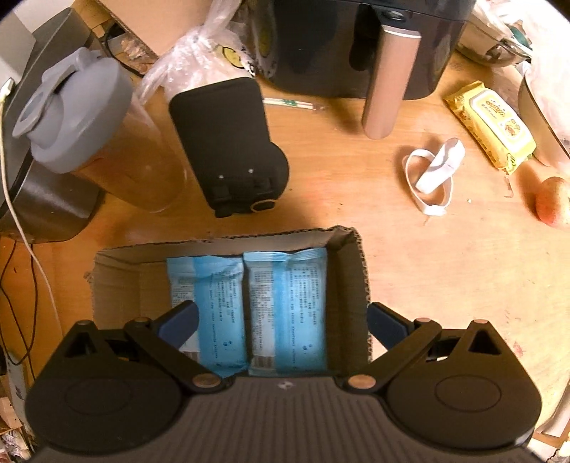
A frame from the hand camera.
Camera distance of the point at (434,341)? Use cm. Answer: Around 7.4 centimetres.
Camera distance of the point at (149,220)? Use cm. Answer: Around 27.7 centimetres.
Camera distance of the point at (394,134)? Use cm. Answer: Around 28.4 centimetres.
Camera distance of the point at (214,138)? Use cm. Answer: Around 17.8 centimetres.
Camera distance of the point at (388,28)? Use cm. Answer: Around 13.7 centimetres.
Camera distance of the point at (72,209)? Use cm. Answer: Around 21.8 centimetres.
